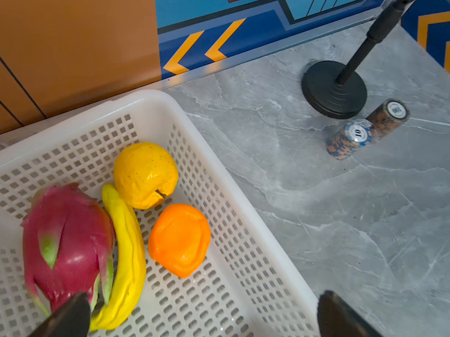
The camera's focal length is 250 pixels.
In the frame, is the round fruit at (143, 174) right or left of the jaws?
left
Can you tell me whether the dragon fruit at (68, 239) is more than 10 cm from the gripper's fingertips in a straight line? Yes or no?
yes
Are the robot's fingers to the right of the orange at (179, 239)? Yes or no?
yes
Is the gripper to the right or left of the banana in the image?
right
